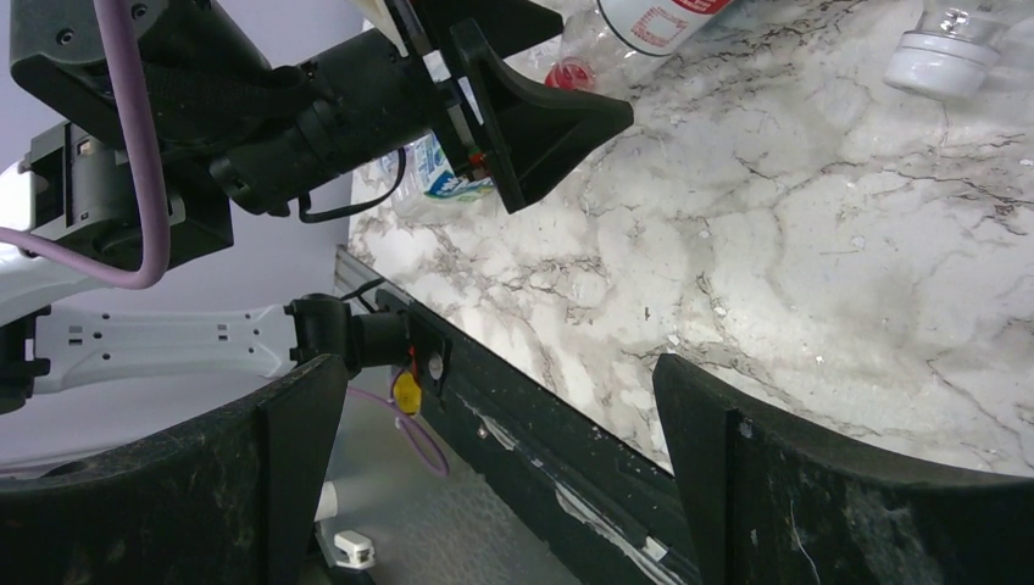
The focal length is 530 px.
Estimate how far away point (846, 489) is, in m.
0.06
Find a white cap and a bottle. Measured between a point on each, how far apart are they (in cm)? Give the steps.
White cap: at (938, 67), depth ≈ 18.2 cm
Bottle: at (622, 37), depth ≈ 27.5 cm
Offset across the image ≈ 10.8 cm
Depth offset = 27.5 - 18.2 = 9.3 cm
Distance = sqrt(offset across the image^2 + depth offset^2) = sqrt(10.8^2 + 9.3^2) = 14.3 cm
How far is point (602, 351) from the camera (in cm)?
38.1
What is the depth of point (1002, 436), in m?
0.20
